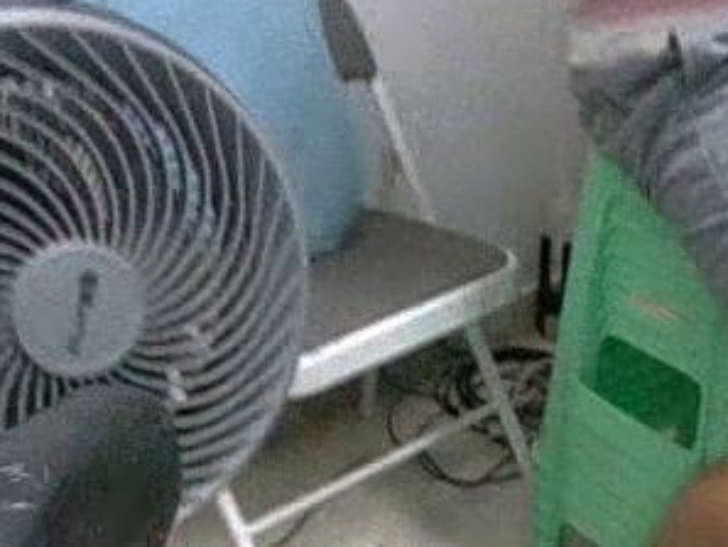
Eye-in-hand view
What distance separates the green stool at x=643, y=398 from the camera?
Approximately 101.8cm.
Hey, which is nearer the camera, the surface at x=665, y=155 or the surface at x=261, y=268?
Pretty sure it's the surface at x=261, y=268.
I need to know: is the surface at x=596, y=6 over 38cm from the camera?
Yes
